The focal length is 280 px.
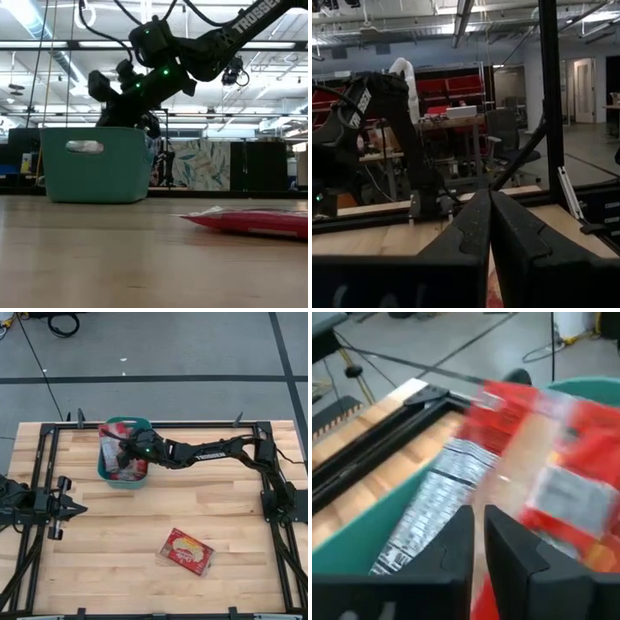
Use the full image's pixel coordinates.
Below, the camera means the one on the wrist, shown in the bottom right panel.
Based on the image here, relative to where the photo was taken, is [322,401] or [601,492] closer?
[601,492]

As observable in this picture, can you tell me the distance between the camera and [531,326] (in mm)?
2654

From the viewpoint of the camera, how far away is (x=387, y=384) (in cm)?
265.4

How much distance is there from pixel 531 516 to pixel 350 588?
109 millimetres

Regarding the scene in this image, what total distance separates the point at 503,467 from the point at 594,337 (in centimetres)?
243.7

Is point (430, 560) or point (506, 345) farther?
point (506, 345)

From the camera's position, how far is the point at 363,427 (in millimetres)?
478

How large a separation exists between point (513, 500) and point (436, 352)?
299.9 centimetres

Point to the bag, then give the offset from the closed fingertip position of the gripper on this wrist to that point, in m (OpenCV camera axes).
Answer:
[572,483], offset (0.045, -0.010, 0.025)

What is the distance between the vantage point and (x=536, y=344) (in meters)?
2.363

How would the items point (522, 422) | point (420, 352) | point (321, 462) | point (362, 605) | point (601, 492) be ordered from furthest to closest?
point (420, 352) → point (321, 462) → point (522, 422) → point (601, 492) → point (362, 605)

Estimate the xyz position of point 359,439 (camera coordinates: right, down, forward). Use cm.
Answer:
(-16.9, -4.1, 43.1)

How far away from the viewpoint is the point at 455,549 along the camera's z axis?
6.8 centimetres

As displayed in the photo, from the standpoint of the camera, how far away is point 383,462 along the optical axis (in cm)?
39.9

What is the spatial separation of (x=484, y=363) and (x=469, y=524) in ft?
8.162

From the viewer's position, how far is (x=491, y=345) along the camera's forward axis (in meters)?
2.607

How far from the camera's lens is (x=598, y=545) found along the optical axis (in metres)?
0.126

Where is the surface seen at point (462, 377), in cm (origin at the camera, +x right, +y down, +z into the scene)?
(-3.5, -74.9, 234.1)
